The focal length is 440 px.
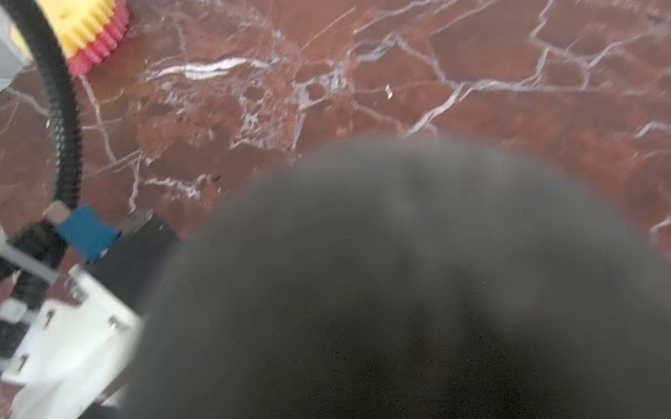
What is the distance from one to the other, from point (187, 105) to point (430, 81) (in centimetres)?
20.4

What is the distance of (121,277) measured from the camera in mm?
164

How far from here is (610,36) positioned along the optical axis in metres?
0.292

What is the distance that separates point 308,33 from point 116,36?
20.4 cm

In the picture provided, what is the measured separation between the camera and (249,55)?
391mm

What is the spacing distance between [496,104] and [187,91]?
0.259 m

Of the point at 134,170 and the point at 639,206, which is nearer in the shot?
the point at 639,206

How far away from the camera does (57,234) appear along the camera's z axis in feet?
0.540

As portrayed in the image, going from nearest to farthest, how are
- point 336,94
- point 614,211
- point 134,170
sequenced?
1. point 614,211
2. point 336,94
3. point 134,170

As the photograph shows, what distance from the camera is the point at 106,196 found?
0.363 m

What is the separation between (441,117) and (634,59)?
5.06 inches

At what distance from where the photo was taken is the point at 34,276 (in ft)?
0.523

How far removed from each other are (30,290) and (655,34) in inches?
14.42

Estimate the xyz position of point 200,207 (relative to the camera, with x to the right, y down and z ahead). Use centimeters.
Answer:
(-9.8, -0.1, 33.0)

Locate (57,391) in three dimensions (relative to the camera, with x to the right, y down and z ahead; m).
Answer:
(-0.097, 0.060, 0.160)

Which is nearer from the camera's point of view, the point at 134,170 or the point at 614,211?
the point at 614,211

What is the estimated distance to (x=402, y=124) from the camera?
31.0 centimetres

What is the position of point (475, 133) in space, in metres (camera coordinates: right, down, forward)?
(0.094, -0.047, 0.289)

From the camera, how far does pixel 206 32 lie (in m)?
0.425

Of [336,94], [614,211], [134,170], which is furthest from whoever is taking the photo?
[134,170]

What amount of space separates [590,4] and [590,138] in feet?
0.363

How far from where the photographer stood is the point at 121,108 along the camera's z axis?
40.9 centimetres
